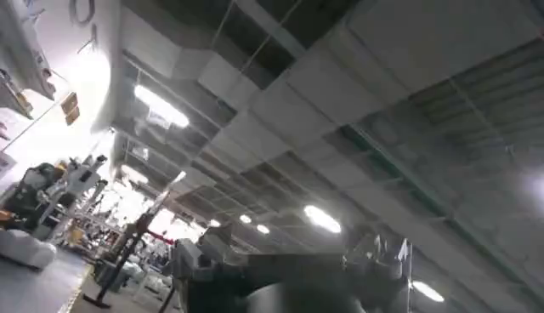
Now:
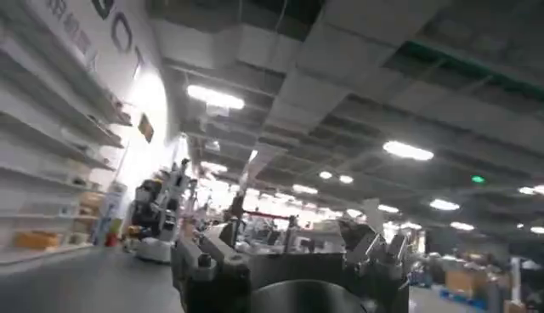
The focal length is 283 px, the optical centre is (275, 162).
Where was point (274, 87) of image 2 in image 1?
[223, 119]
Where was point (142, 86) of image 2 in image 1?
[85, 64]
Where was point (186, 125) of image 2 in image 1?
[120, 122]
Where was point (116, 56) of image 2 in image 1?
[66, 23]
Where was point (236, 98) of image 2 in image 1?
[183, 115]
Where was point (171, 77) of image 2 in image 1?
[122, 69]
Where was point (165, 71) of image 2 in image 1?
[118, 61]
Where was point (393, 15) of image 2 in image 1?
[342, 99]
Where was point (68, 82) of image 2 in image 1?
out of view
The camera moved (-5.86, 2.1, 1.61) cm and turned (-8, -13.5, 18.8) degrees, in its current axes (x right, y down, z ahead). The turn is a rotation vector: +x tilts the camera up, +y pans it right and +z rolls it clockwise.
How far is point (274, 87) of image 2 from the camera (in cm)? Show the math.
In image 1: (223, 119)
Lens distortion: small
Corrected for the turn = (223, 119) rotated by (8, 13.5, -18.8) degrees = (271, 88)
Parallax in x = 271 - 274 = -3 px, too small to triangulate
Estimated depth ≈ 556.0 cm
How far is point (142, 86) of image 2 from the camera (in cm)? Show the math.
In image 1: (85, 64)
Lens distortion: small
Corrected for the turn = (85, 64) rotated by (8, 13.5, -18.8) degrees = (139, 86)
Parallax in x = 139 - 142 = -3 px, too small to triangulate
Estimated depth ≈ 450.2 cm
